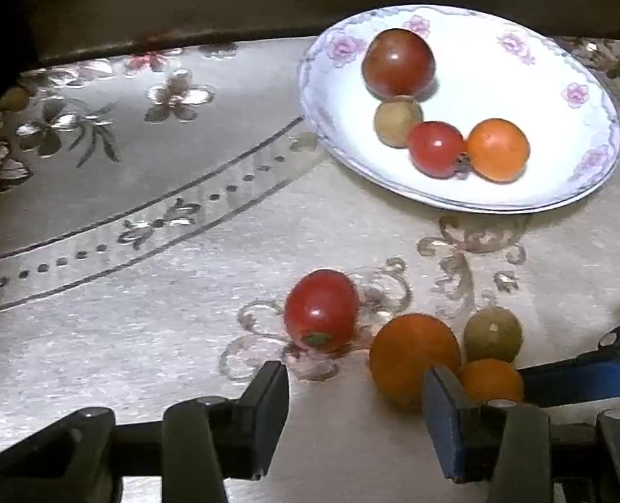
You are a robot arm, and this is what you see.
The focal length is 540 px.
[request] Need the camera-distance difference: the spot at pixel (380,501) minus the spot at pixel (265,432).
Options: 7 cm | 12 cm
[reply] 7 cm
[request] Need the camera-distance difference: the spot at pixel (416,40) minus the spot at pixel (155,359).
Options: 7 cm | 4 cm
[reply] 7 cm
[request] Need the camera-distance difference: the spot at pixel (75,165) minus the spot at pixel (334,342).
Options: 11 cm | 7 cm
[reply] 7 cm
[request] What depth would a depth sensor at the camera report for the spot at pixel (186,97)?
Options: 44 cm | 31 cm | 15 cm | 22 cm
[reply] 31 cm
